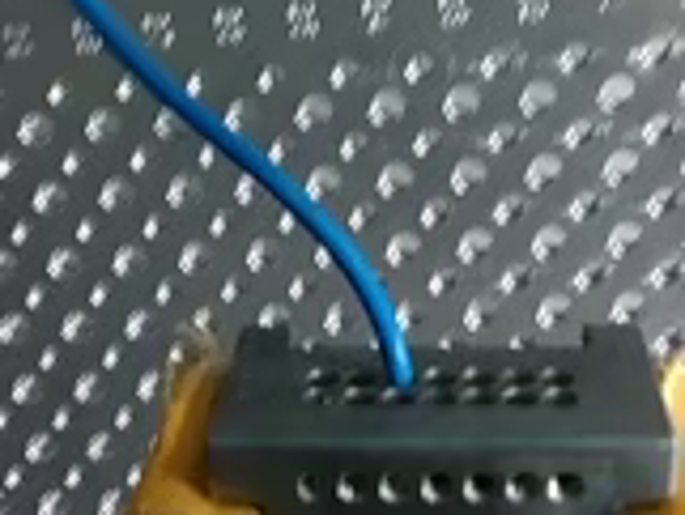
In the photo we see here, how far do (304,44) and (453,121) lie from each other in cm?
4.4

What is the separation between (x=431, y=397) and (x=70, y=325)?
279 millimetres

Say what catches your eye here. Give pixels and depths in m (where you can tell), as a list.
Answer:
- blue cable (176, 95)
- dark grey connector (440, 470): 0.112 m

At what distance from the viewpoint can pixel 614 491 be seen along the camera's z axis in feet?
0.366

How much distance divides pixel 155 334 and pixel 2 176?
0.203ft

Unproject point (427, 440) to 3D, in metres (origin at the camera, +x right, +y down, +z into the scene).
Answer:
(0.007, 0.016, 0.112)

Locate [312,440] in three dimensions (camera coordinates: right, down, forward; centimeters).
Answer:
(-0.3, 1.6, 11.3)

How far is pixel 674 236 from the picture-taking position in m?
0.334

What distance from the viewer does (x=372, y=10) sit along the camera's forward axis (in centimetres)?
33.0

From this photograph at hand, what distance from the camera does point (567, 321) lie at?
1.140ft

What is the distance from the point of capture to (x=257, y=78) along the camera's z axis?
34.3cm

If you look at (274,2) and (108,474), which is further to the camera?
(108,474)

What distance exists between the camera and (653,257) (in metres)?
0.337

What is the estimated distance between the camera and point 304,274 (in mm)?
360

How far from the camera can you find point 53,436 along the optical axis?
395mm

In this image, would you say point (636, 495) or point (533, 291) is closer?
point (636, 495)

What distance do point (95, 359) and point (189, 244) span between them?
4.9 cm

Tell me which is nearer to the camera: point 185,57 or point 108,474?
point 185,57
